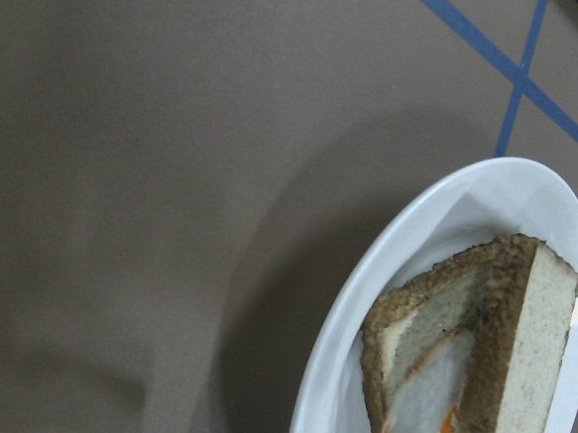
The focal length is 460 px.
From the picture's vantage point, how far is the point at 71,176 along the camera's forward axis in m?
0.138

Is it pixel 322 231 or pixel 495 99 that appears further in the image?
pixel 495 99

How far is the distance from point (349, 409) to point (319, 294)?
0.051 metres

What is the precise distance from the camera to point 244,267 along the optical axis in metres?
0.174

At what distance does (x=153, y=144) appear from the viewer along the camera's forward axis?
0.491 feet

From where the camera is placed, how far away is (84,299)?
5.67 inches

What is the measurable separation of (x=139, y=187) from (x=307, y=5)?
3.66 inches

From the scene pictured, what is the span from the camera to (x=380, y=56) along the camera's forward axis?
198 mm

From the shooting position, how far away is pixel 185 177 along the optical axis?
157mm

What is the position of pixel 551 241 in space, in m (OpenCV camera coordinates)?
(0.143, 0.013, 0.248)

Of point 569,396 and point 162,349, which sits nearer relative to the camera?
point 162,349

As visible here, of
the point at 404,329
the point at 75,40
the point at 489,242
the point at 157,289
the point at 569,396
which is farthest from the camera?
the point at 569,396

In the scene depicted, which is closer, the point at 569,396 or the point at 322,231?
the point at 322,231

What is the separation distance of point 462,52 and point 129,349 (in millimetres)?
201

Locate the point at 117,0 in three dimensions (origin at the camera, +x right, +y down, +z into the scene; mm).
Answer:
(-51, -64, 139)

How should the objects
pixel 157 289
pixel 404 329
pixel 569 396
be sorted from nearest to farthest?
pixel 157 289 → pixel 404 329 → pixel 569 396

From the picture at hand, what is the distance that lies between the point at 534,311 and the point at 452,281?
36 millimetres

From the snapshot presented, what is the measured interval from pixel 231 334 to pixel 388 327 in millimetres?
63

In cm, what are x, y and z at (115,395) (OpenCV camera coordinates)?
(-5.8, 6.0, 15.3)

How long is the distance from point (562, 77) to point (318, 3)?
191 millimetres

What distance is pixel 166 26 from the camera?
0.483 ft

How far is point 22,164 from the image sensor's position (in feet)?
0.428

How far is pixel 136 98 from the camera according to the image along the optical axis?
0.476 ft
